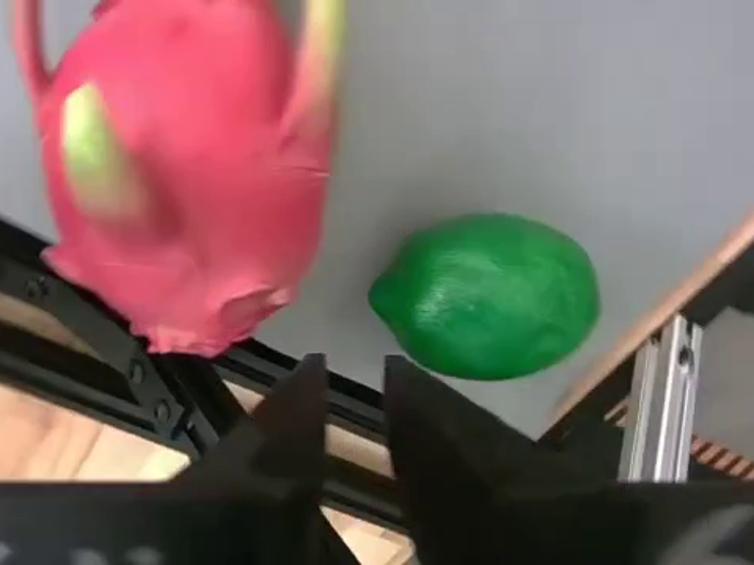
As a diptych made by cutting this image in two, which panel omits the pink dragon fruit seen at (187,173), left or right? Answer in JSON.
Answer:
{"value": "right"}
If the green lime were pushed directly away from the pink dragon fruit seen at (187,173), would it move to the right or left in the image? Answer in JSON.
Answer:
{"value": "right"}
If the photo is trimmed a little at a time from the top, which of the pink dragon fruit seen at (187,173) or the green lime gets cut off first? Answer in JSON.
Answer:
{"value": "the pink dragon fruit"}
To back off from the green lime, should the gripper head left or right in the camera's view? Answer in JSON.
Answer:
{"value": "left"}
